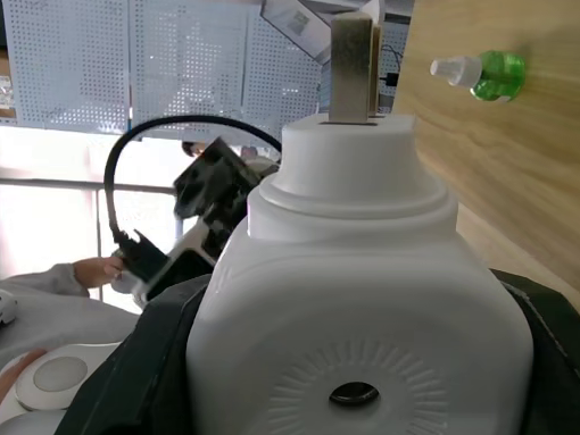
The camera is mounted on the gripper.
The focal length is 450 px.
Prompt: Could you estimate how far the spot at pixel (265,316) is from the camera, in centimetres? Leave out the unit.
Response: 6.5

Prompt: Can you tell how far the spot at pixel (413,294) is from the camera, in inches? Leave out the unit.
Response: 2.5

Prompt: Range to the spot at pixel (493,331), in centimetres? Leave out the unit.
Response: 6.5

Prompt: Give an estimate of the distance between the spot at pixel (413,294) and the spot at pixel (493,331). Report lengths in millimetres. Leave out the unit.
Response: 14

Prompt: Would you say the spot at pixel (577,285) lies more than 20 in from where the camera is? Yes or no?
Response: no

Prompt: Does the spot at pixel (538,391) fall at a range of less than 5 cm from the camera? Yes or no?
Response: no

